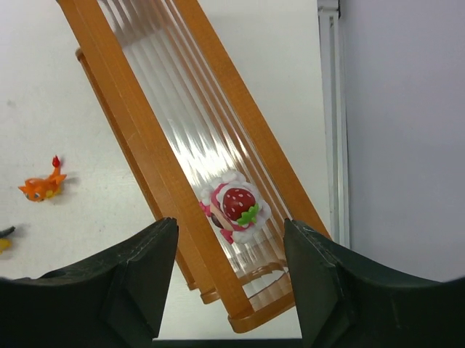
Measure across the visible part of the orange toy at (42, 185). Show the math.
Real size ≈ 7.4 cm
Edge pixels: (28, 198), (59, 172)
Size in the image = √((59 - 28)² + (198 - 172)²) = 40 px
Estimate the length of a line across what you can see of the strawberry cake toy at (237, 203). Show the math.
Real size ≈ 4.0 cm
Edge pixels: (214, 223), (256, 189)
Size in the image = √((256 - 214)² + (223 - 189)²) = 54 px
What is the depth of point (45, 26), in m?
0.58
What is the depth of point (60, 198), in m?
0.53
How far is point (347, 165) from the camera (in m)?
0.57
